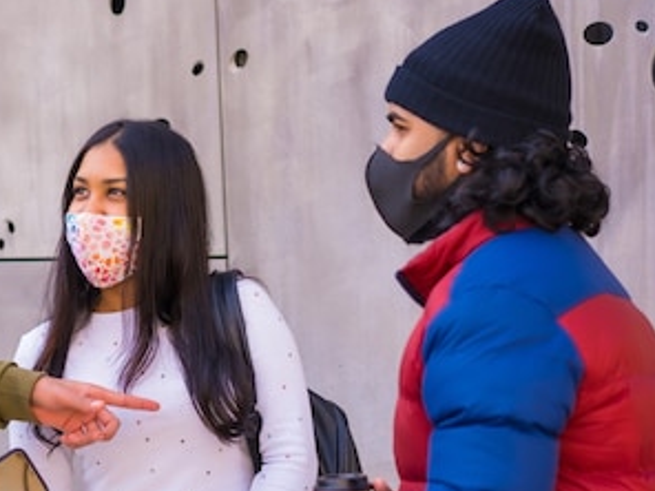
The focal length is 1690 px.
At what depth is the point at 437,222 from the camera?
97.6 inches

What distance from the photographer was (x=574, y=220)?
2392mm

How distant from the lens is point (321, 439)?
3.26m

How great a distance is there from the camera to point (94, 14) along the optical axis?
4.65m

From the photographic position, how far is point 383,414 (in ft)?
14.2

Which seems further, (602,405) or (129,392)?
(129,392)

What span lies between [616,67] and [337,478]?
1.79 metres

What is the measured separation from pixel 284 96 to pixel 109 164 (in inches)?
50.9

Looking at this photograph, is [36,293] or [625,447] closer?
[625,447]

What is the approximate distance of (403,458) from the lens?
241cm

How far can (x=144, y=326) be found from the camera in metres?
3.15

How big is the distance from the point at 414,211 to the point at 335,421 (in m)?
0.83

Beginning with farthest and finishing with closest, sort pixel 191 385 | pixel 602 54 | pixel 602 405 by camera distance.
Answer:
1. pixel 602 54
2. pixel 191 385
3. pixel 602 405

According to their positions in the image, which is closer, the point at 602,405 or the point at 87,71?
the point at 602,405

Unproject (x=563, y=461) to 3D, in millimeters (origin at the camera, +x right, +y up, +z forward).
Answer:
(312, -287, 2274)

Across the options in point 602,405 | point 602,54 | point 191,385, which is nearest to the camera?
point 602,405

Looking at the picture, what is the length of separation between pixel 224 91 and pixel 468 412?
2404 millimetres

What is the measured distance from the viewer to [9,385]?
306 centimetres

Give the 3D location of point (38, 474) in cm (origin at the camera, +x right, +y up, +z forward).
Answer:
(-50, -40, 293)

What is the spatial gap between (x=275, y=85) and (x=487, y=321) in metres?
2.27

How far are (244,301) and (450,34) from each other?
822 millimetres

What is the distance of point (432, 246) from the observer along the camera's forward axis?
7.83 ft

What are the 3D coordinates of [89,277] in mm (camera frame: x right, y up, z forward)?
(-443, -59, 3141)
